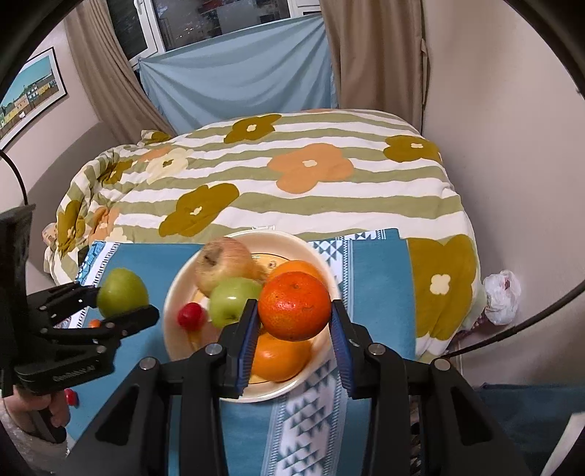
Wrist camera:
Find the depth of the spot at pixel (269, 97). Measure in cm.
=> ~118.5 centimeters
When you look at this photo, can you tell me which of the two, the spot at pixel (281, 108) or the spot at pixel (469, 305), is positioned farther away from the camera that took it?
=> the spot at pixel (281, 108)
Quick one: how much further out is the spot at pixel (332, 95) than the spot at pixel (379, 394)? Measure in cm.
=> ~109.5 centimeters
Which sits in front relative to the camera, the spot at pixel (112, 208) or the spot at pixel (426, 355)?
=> the spot at pixel (426, 355)
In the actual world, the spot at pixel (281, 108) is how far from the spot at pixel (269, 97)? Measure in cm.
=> ~11.4 centimeters
